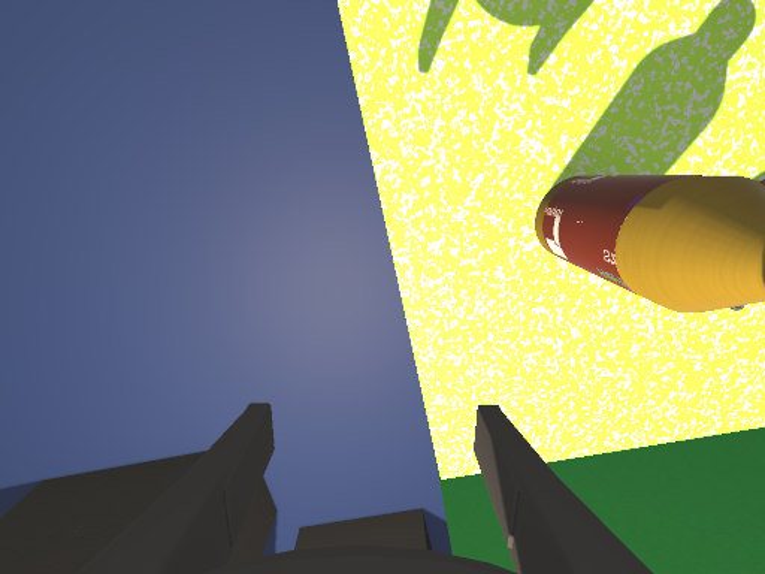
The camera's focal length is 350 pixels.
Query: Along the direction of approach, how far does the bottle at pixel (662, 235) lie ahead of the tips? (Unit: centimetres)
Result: 7.1cm or so.
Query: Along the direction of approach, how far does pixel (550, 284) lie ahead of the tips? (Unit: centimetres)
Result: 20.3cm or so.
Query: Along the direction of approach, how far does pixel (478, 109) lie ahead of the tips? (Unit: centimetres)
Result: 19.8cm or so.
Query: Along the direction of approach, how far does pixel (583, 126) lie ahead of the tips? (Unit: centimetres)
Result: 19.7cm or so.
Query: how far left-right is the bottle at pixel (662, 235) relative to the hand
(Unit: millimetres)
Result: Looks like 132mm right.
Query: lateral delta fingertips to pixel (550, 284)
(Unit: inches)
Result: Estimate: 5.9in right.
